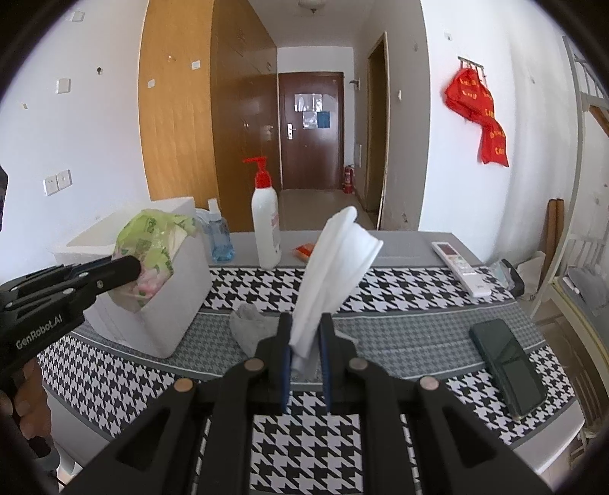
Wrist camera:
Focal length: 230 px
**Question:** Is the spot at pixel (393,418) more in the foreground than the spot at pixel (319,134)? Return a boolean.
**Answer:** true

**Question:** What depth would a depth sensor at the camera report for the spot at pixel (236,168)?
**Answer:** around 1.68 metres

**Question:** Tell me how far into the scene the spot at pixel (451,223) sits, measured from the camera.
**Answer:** around 1.29 metres

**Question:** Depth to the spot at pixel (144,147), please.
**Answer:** around 1.21 metres

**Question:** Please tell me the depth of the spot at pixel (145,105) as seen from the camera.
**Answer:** around 1.04 metres

